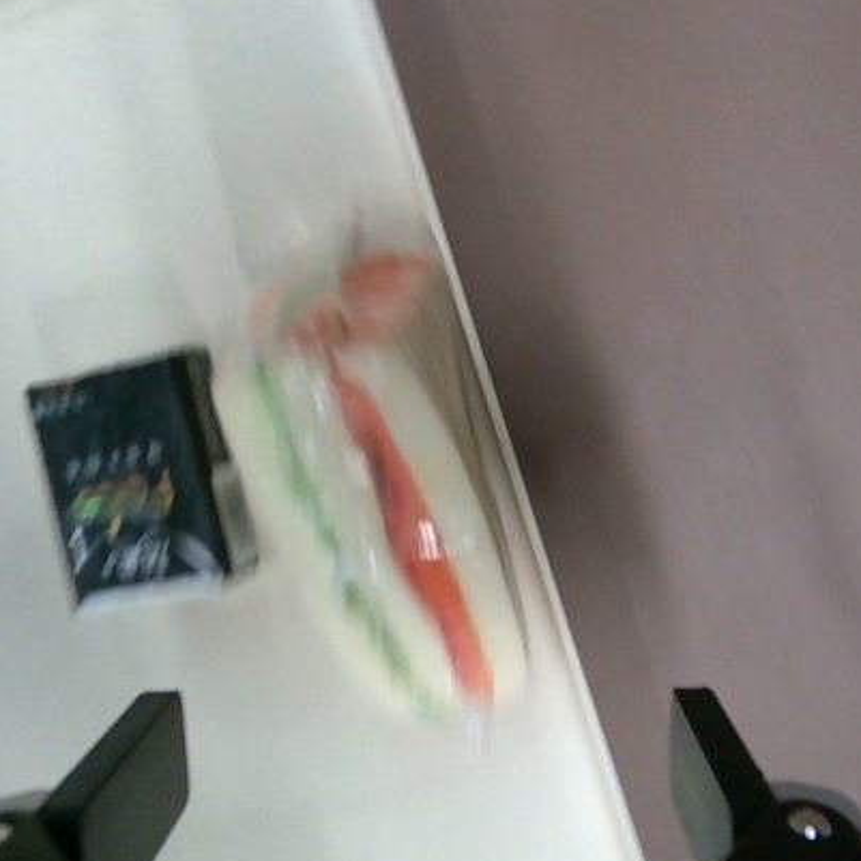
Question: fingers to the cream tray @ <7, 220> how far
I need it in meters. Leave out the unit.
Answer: 0.235

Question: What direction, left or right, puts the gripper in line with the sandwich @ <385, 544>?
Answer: left

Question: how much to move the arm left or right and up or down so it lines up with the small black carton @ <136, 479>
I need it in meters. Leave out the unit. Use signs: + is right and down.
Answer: (-0.098, -0.021)

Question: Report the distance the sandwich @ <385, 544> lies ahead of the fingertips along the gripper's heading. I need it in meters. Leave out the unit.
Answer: 0.052

